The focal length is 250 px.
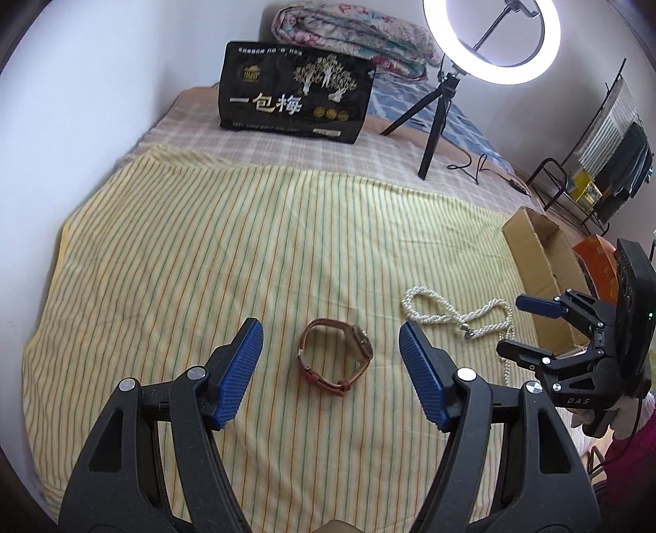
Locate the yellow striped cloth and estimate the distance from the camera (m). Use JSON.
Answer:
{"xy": [204, 254], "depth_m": 0.212}

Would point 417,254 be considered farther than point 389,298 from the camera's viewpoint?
Yes

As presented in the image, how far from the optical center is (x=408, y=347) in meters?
0.104

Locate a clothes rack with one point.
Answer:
(603,163)

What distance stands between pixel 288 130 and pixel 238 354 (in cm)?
36.4

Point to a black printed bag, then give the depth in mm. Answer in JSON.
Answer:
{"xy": [293, 92], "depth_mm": 319}

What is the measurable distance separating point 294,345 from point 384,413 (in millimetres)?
95

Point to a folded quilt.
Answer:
(352,37)

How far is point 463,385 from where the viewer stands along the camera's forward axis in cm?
6.6

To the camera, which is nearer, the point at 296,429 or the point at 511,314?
the point at 296,429

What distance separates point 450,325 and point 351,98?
351 millimetres

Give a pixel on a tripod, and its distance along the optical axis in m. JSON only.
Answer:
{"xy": [441, 107], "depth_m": 0.343}

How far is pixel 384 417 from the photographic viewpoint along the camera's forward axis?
17.6cm

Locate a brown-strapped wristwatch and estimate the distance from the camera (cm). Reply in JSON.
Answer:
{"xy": [334, 356], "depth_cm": 19.7}

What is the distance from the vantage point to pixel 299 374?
0.181m

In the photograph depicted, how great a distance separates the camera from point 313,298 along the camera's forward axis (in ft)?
0.721

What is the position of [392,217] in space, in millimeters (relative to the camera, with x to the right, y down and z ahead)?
(81, -52, 309)

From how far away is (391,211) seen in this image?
316 mm

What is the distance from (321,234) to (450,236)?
0.606 ft

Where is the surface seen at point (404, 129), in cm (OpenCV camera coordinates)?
(17.3, -29.5, 50.4)

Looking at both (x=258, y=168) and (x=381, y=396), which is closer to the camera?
(x=381, y=396)

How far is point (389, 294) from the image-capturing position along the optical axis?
0.802 ft

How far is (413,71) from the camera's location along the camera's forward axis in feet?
2.803
